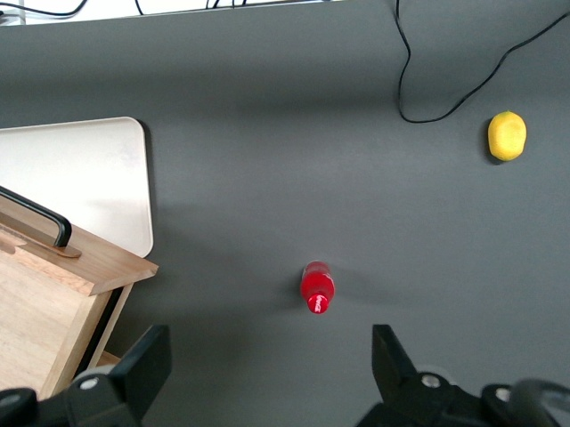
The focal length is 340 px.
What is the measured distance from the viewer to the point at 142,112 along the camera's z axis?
2.096 ft

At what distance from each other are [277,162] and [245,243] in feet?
0.526

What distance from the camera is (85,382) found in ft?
0.319

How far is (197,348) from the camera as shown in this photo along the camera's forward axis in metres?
0.648

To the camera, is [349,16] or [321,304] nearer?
[321,304]

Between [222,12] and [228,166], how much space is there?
11.12 inches

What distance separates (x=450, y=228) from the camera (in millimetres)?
613

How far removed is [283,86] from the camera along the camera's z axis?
62.2 cm

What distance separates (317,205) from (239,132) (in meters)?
0.197

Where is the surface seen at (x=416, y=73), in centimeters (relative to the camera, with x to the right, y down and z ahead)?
(22.6, -25.0, 60.7)

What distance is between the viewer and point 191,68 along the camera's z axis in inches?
24.82

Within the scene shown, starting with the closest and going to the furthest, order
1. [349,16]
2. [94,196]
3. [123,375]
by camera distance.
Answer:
[123,375], [349,16], [94,196]

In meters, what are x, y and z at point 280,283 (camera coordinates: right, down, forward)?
(-0.016, 0.129, 0.634)

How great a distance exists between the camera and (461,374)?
2.036 feet

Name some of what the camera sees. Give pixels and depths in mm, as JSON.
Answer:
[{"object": "red bottle", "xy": [317, 286], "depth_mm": 480}, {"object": "handle", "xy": [59, 221], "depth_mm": 381}]

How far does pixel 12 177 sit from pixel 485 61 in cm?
90.7

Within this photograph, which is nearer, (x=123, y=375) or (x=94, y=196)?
(x=123, y=375)

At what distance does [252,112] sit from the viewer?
62.7 cm
